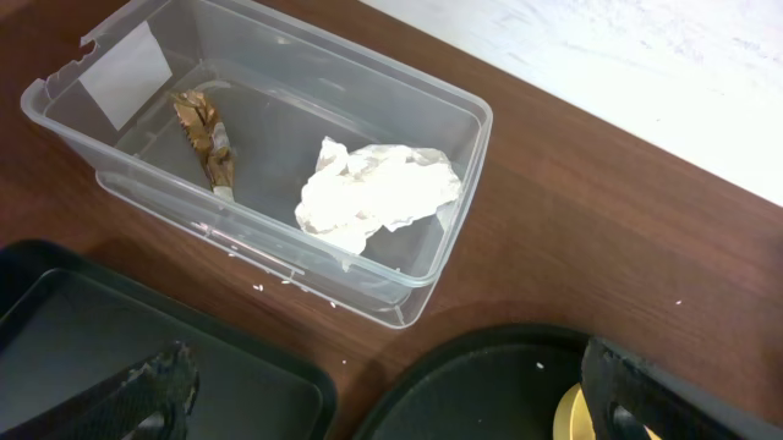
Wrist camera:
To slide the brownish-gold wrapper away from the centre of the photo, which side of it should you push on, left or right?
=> Right
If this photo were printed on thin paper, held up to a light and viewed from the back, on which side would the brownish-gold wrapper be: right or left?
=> Right
